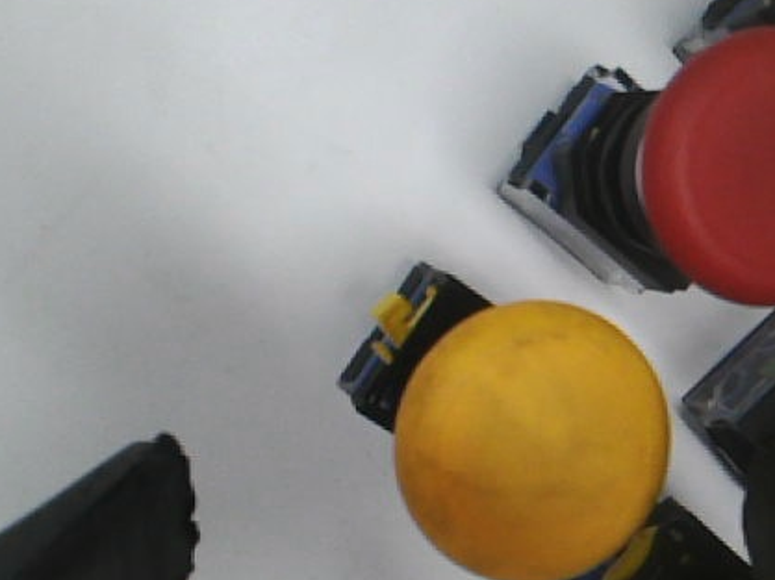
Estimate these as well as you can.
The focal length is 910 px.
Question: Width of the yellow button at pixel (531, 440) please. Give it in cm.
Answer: around 3.8cm

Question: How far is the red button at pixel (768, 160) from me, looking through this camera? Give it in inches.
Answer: around 4.9in

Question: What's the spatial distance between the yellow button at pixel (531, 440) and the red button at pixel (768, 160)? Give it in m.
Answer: around 0.050m

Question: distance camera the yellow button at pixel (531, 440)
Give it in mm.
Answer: around 119mm

